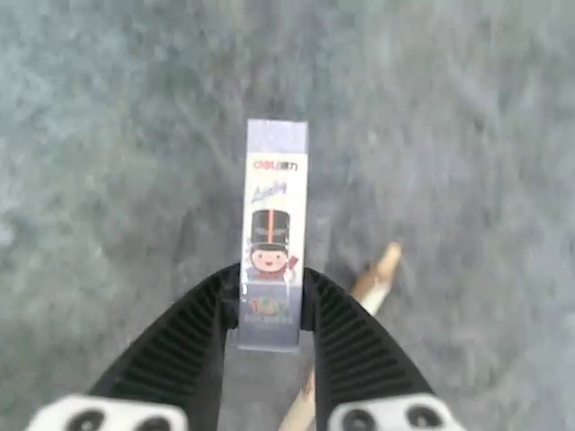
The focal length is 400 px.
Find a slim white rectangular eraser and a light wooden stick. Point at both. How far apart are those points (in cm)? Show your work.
Slim white rectangular eraser: at (277, 189), depth ≈ 11.8 cm
Light wooden stick: at (378, 268), depth ≈ 16.5 cm
Offset across the image ≈ 4.9 cm
Depth offset = 16.5 - 11.8 = 4.7 cm
Straight-line distance = sqrt(offset across the image^2 + depth offset^2) = sqrt(4.9^2 + 4.7^2) = 6.8 cm
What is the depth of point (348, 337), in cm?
10.3
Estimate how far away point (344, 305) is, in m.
0.117
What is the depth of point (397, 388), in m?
0.085
